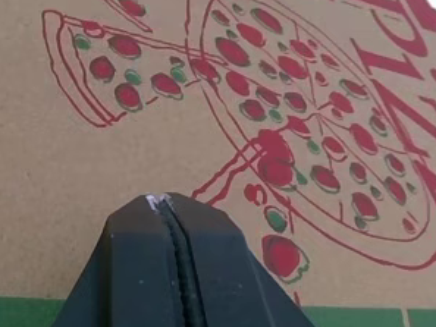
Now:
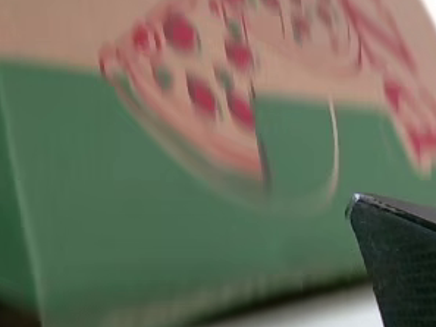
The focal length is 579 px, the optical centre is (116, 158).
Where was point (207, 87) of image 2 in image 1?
hidden
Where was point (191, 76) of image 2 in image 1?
hidden
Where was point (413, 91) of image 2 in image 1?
out of view
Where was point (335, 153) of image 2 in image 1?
out of view
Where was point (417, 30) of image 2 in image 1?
out of view
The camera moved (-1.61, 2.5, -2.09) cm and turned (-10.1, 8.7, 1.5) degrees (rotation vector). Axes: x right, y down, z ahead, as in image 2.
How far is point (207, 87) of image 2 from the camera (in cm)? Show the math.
Match in image 1: hidden, so can't triangulate
Depth by eye ≈ 13.7 cm
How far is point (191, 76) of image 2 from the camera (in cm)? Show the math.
Match in image 1: hidden, so can't triangulate
Depth by eye ≈ 13.5 cm
